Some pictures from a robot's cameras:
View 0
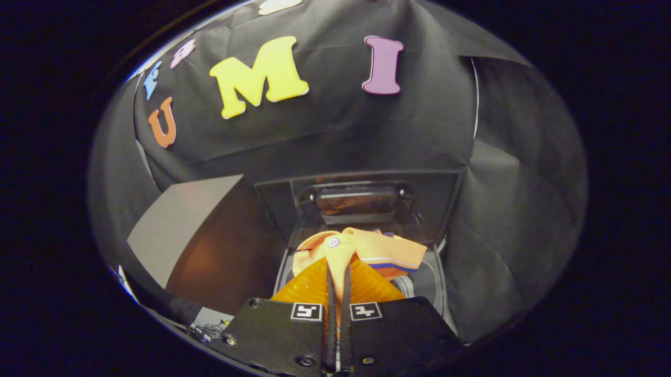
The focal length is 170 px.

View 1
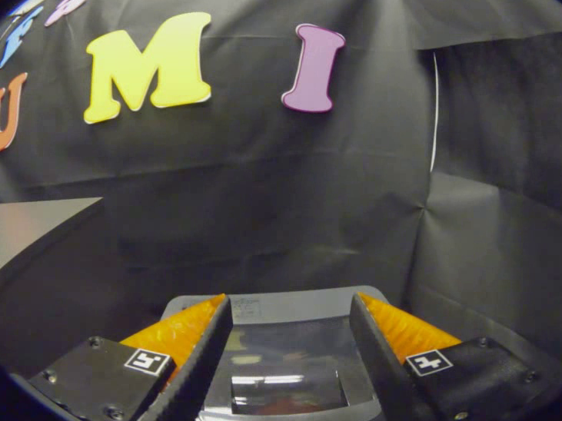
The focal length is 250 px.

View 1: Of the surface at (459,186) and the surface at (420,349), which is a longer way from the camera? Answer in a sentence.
Of the two, the surface at (459,186) and the surface at (420,349), the farther is the surface at (459,186).

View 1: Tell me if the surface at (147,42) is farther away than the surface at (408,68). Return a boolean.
False

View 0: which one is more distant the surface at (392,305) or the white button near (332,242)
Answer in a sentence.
In terms of distance to the camera, between the surface at (392,305) and the white button near (332,242) the larger belongs to the white button near (332,242).

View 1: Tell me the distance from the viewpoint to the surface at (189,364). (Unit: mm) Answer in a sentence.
The z-distance from the camera to the surface at (189,364) is 71 mm.

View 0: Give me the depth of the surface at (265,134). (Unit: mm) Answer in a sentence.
The surface at (265,134) appears at a camera distance of 553 mm.

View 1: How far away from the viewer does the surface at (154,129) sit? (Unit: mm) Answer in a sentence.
From the look of it, the surface at (154,129) is 516 mm from the camera.

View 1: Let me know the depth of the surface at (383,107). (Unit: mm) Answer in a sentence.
The surface at (383,107) appears at a camera distance of 582 mm.

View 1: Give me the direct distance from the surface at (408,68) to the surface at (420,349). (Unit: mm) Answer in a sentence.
The surface at (420,349) lies at a distance from the surface at (408,68) of about 765 mm.

